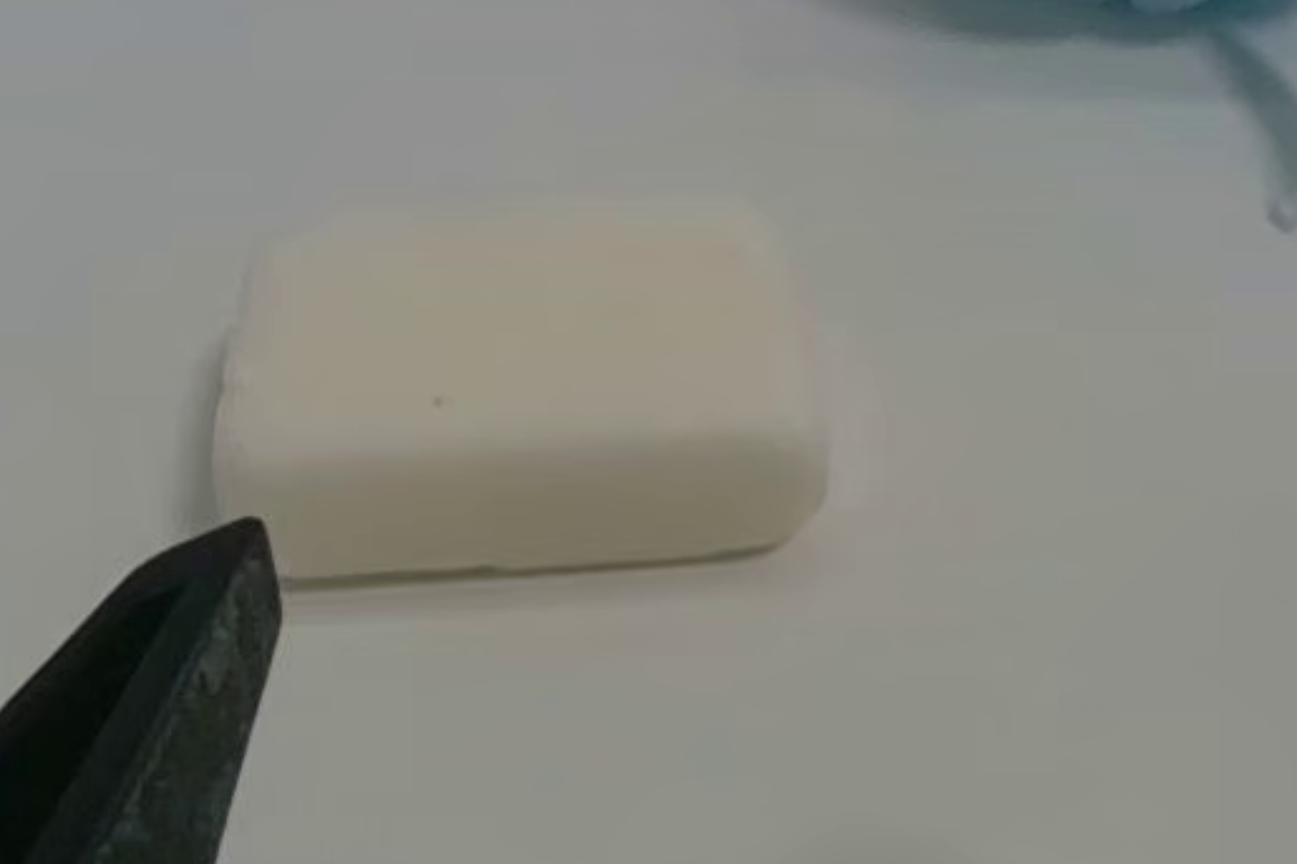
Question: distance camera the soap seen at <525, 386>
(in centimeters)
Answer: 22.5 centimeters

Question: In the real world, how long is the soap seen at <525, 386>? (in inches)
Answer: 3.3 inches

